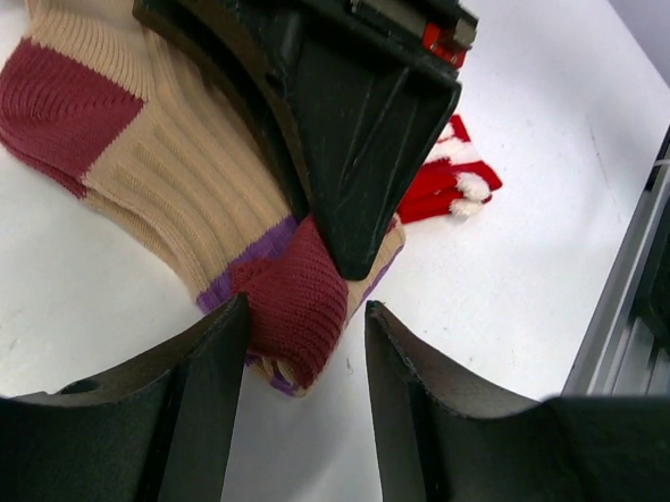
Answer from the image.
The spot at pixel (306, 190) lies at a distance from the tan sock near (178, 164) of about 53mm.
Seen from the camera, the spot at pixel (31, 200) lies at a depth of 146mm.
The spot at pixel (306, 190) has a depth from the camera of 155mm.
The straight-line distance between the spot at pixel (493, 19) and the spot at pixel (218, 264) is 312mm.
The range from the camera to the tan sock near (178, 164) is 168mm.
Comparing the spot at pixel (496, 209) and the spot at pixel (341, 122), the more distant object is the spot at pixel (496, 209).
